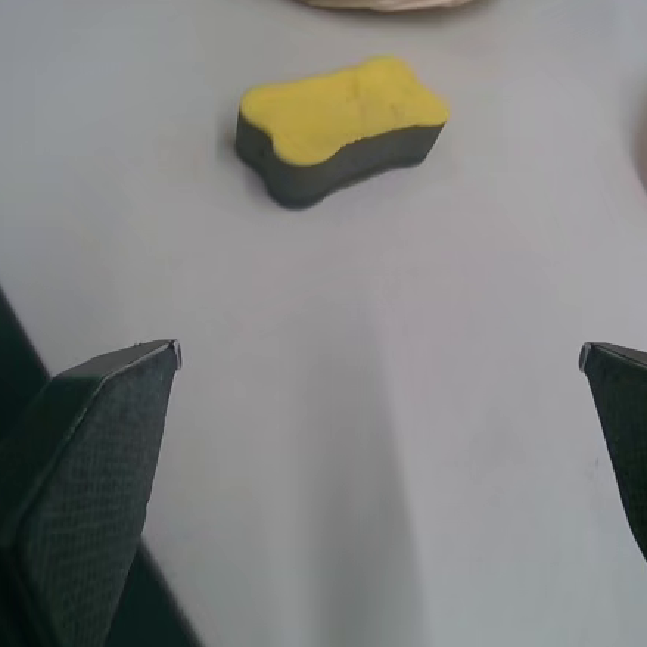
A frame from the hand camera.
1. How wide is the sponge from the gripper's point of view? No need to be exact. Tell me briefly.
Roughly 39 mm.
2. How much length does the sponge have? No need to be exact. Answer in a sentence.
My estimate is 73 mm.
